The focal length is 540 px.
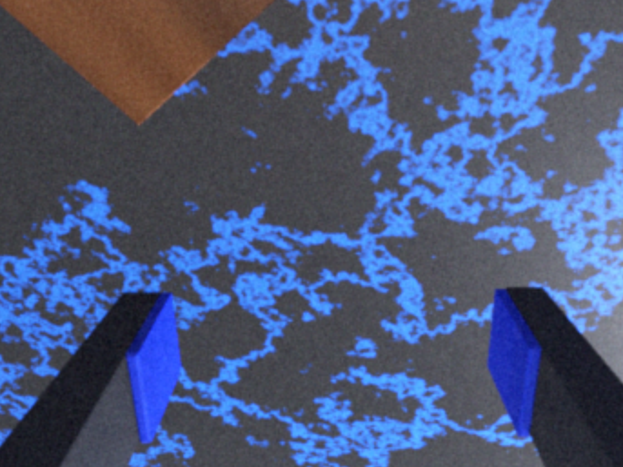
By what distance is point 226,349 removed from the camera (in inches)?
8.41

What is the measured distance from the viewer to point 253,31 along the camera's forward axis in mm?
128

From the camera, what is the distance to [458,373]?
205mm

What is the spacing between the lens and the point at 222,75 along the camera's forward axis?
0.14 meters

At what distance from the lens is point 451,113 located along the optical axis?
0.14 metres

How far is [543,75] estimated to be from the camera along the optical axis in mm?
125

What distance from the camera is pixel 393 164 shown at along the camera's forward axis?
0.15 meters

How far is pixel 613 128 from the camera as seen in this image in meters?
0.13

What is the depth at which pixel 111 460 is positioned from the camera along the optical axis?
9.2cm
